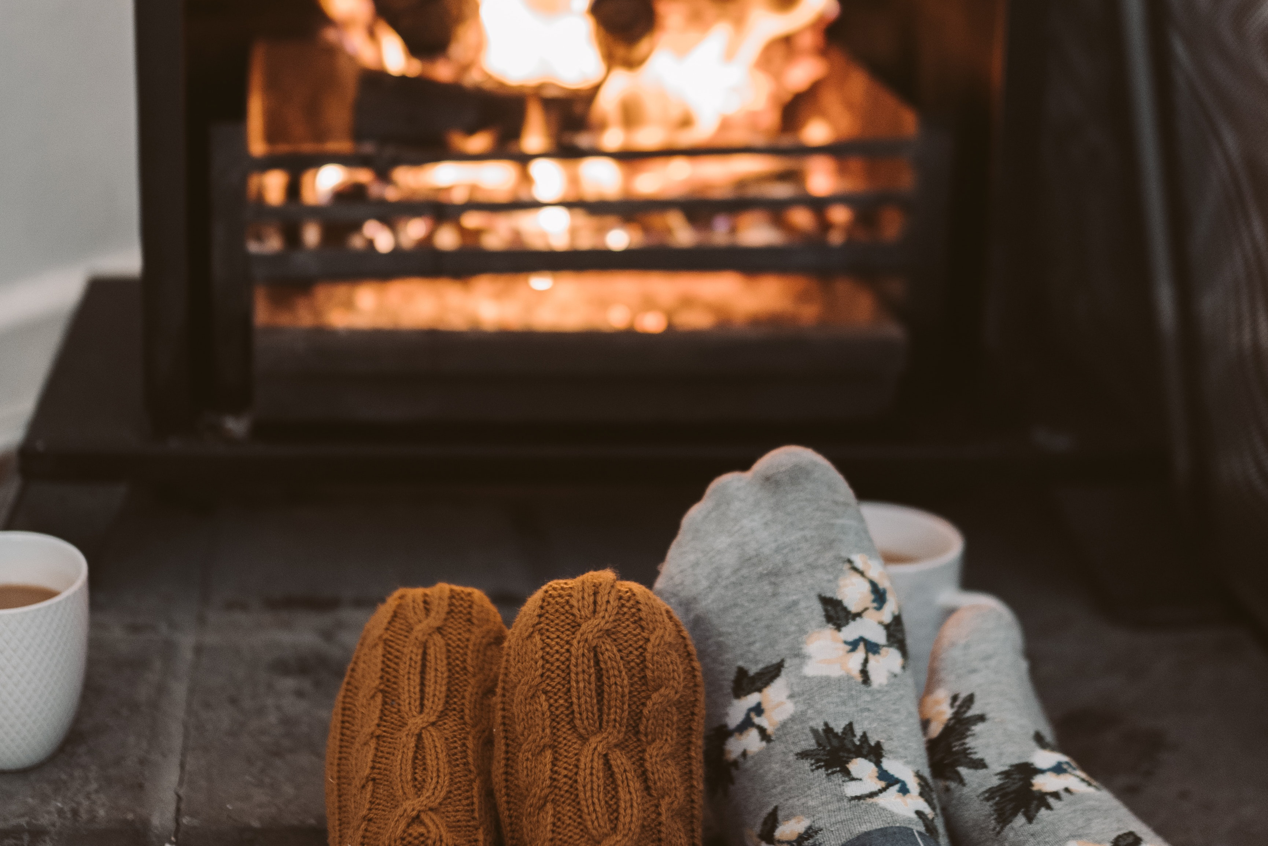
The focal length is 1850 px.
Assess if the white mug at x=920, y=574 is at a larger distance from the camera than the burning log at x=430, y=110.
no
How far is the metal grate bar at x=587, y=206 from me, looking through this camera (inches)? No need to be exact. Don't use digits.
forty-seven inches
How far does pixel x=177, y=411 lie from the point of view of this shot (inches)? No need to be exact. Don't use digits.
forty-seven inches
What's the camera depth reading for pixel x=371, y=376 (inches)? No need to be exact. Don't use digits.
forty-seven inches
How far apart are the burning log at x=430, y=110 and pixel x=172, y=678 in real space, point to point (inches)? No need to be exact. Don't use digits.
fifteen inches
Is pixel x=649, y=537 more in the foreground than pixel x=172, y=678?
no
